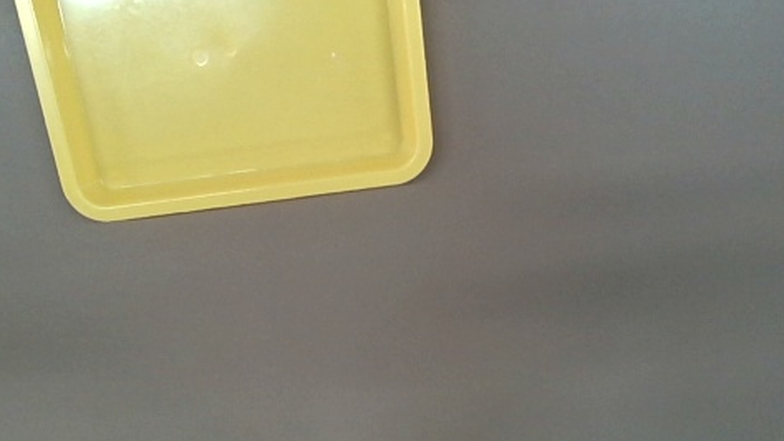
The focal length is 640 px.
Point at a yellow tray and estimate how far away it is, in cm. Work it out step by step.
Pixel: (221, 29)
Opposite edges: (32, 67), (420, 16)
Span in the image = sqrt((420 - 32)**2 + (67 - 16)**2) = 391 px
Actual span ~ 33.5 cm
Depth = focal length * actual span / span in the image = 640 * 33.5 / 391 = 54.8 cm
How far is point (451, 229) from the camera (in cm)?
61.7
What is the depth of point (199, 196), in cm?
58.5
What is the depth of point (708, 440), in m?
0.683
